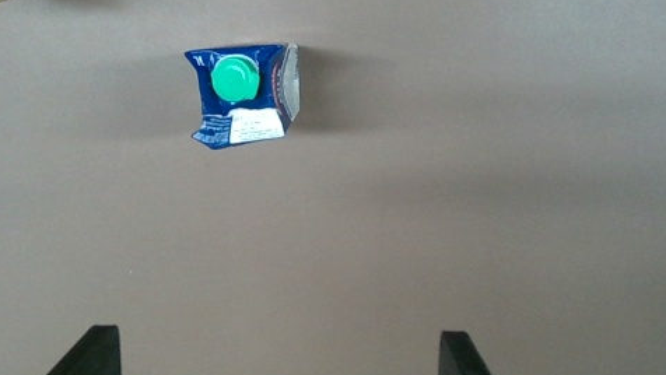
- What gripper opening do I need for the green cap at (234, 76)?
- About 1.3 in.
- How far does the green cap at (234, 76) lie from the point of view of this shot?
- About 14.7 in.
